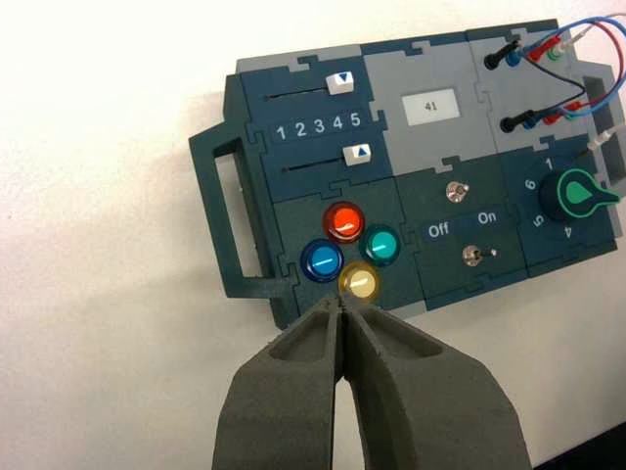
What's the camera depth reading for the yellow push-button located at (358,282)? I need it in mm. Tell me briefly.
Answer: The camera is 312 mm from the yellow push-button located at (358,282).
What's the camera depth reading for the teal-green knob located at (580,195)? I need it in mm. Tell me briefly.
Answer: The camera is 349 mm from the teal-green knob located at (580,195).
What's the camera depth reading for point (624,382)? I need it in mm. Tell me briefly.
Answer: The camera is 478 mm from point (624,382).
